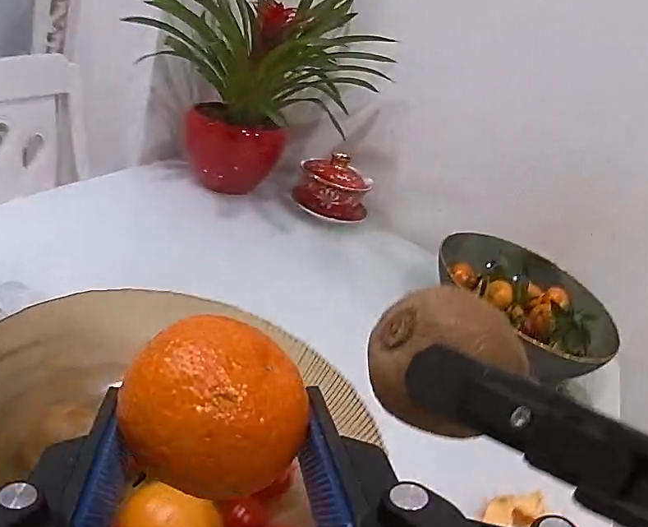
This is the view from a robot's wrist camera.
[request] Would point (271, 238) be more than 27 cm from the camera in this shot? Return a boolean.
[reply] true
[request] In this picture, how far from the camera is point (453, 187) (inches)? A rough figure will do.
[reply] about 29 in
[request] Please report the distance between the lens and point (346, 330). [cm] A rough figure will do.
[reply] about 53 cm
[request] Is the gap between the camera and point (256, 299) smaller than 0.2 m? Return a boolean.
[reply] false
